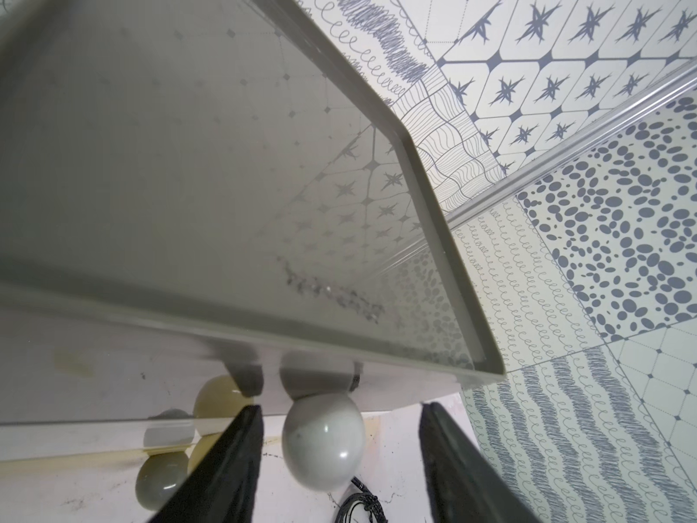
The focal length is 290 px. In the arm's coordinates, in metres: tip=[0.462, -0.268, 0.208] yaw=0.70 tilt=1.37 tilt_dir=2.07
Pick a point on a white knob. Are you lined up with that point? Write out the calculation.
White knob: at (322, 439)
Spot straight below the gripper: (341, 420)
Offset right in the image: about -0.006 m
Offset up in the image: about -0.005 m
Image right, in the arm's axes = (cos(yaw), sin(yaw)) = (cos(0.70), sin(0.70)) = (0.765, 0.644)
Image up, in the arm's axes = (-sin(yaw), cos(yaw)) = (-0.644, 0.765)
Move = offset right * image right + offset up * image up = -0.006 * (0.765, 0.644) + (-0.005) * (-0.644, 0.765) = (-0.001, -0.008) m
Goal = tip + move = (0.462, -0.268) + (-0.001, -0.008) = (0.461, -0.276) m
Length of the move = sqrt((-0.001)^2 + (-0.008)^2) = 0.008 m
Lined up (within 0.02 m)? 0.008 < 0.02, so yes
